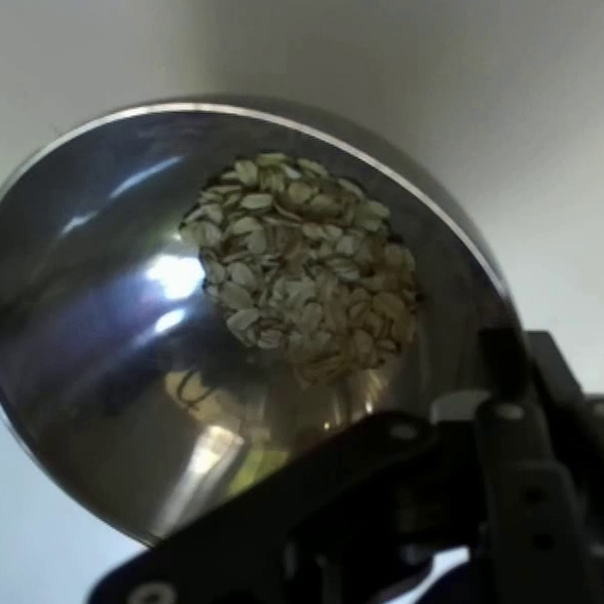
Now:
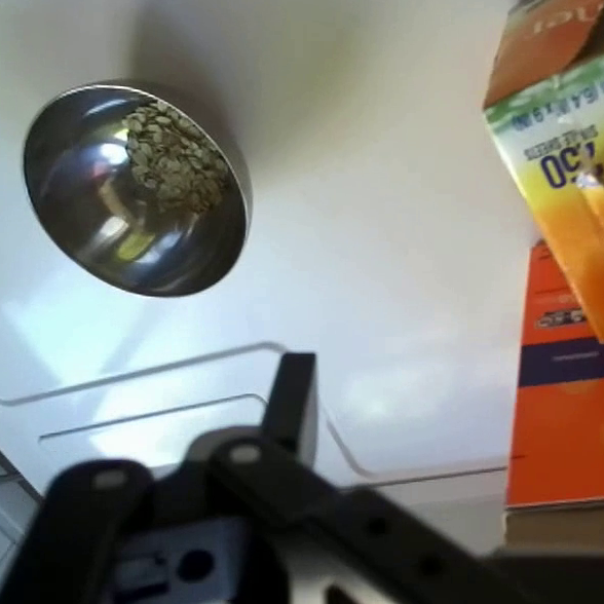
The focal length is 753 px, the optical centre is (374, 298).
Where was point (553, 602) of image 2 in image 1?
on the gripper
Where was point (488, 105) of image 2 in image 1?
out of view
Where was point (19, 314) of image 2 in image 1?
out of view
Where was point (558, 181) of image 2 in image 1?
out of view
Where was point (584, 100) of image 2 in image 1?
out of view
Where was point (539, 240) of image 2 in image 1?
out of view
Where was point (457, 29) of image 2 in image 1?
out of view
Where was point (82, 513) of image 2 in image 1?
on the gripper
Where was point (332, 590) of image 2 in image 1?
on the gripper
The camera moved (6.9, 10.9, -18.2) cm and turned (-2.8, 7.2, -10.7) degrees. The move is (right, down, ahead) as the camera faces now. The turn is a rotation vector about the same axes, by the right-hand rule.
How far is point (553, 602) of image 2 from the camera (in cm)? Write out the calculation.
In image 1: it moves with the camera, so can't triangulate
Depth: about 8.7 cm
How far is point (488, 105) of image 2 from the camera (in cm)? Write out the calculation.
In image 1: out of view, so can't triangulate
Depth: about 25.4 cm
